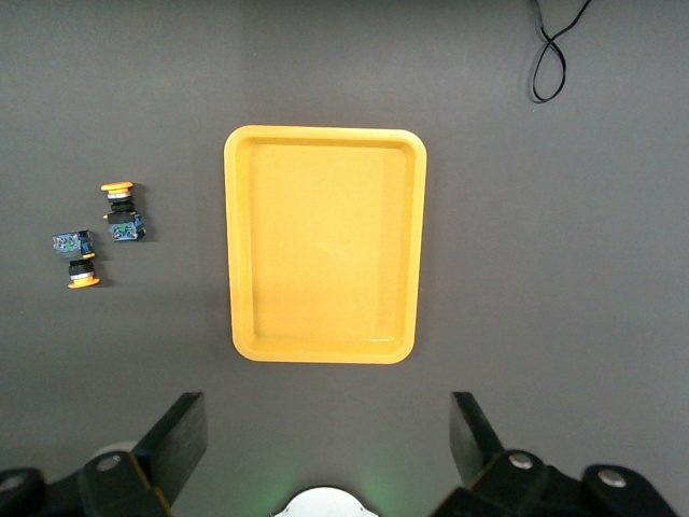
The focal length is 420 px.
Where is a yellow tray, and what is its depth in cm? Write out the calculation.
Position in the image: (326, 199)
Opposite edges: (320, 361), (326, 128)
Span in the image = √((326 - 320)² + (361 - 128)²) = 233 px
Physical span ≈ 33.5 cm
Depth = focal length · physical span / span in the image = 420 · 33.5 / 233 = 60.4 cm
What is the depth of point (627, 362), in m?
0.66
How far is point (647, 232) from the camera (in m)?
0.60
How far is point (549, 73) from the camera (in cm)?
55.1
